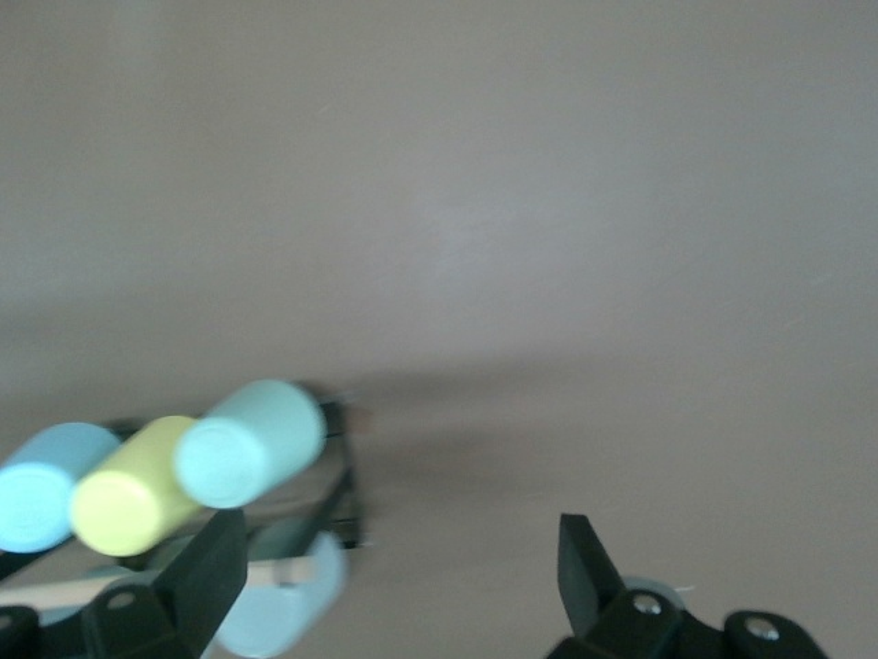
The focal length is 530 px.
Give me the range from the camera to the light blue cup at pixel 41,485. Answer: 329 millimetres
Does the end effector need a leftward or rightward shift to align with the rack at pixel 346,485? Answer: Left
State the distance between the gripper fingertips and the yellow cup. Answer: 236 millimetres
